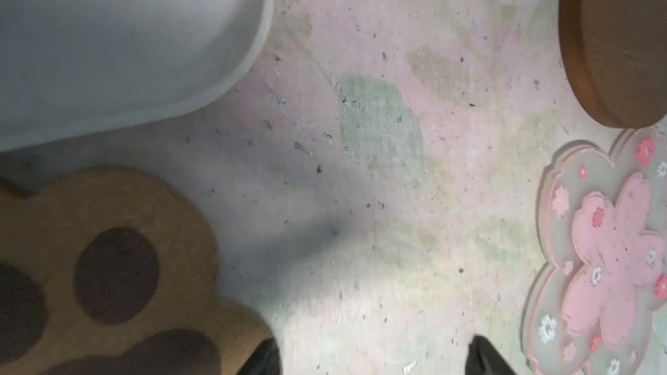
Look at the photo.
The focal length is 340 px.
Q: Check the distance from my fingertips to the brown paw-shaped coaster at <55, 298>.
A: 8.7 centimetres
